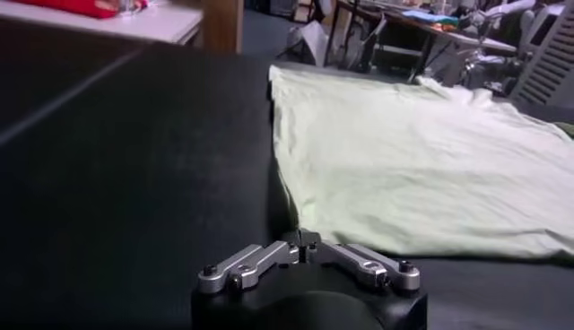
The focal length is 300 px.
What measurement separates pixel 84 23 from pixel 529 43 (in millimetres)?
2140

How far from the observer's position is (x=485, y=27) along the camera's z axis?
234.7 centimetres

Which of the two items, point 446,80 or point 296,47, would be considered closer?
point 446,80

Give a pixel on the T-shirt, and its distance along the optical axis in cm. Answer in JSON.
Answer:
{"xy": [404, 152], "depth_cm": 38.2}

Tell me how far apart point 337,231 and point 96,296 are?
0.619 feet

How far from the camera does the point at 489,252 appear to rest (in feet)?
0.871

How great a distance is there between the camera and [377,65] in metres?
3.938

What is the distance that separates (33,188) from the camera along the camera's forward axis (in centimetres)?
24.4

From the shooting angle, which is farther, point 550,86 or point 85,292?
point 550,86

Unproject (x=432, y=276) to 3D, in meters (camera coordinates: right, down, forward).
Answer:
(0.119, 0.091, 0.240)

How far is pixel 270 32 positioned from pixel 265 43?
0.650 metres

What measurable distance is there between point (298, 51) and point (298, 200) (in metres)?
3.662

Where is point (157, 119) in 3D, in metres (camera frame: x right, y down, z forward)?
(-0.160, -0.057, 0.362)

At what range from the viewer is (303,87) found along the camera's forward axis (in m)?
0.514

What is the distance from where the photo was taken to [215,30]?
110.0 cm

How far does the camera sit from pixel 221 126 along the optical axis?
1.225 ft

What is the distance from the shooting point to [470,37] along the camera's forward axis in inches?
61.21

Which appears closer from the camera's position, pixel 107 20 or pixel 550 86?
pixel 107 20
